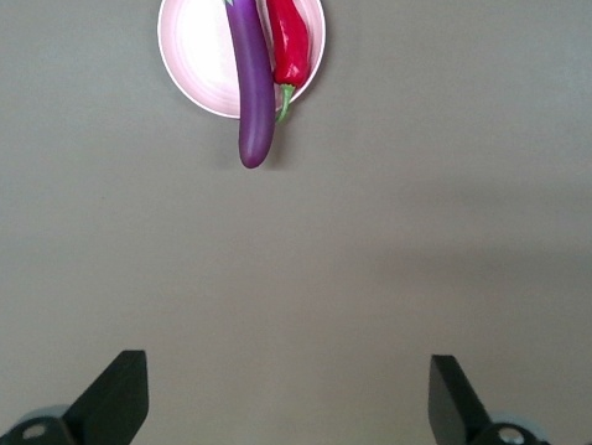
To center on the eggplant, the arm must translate left.
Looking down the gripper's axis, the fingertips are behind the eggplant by 0.39 meters.
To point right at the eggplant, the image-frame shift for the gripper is up.
